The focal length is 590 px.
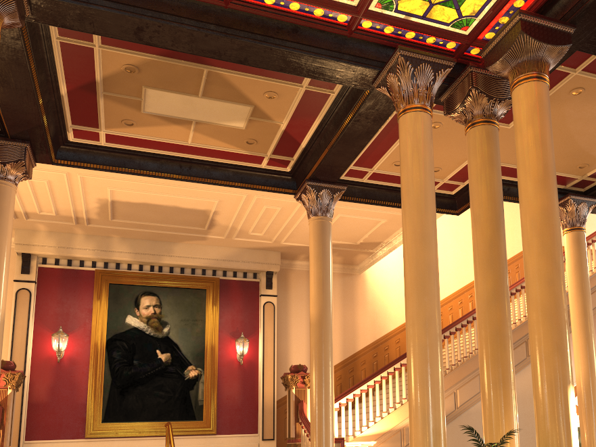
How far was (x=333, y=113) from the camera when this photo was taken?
7.88 metres

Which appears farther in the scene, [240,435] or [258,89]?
[240,435]

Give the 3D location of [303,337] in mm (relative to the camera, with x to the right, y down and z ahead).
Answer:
(143, 2659, 13744)

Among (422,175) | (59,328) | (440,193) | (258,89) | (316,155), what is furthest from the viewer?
(59,328)

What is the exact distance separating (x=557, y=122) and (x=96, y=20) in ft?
18.8

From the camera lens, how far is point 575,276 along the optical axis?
9.25 meters

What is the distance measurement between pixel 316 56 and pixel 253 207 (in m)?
5.09

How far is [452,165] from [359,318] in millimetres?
6014

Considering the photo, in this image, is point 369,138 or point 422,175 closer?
point 422,175

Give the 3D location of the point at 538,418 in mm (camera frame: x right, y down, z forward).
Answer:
(2092, 1650, 4695)

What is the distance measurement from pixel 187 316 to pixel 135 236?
6.43 feet

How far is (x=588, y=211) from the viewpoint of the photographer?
31.5 feet

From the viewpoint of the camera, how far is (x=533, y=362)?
4.89 m

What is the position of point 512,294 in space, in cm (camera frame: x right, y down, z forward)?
(424, 135, 1122)

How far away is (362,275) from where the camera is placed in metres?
14.7

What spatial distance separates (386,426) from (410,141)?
550cm

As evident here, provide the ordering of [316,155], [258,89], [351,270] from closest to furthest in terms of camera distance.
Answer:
[258,89], [316,155], [351,270]

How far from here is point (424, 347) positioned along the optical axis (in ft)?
17.6

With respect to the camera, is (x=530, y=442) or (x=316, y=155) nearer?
(x=316, y=155)

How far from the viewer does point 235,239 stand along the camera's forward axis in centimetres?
1289

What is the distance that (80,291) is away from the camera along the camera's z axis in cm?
1256

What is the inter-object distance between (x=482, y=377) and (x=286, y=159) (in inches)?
186

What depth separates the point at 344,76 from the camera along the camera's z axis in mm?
6707
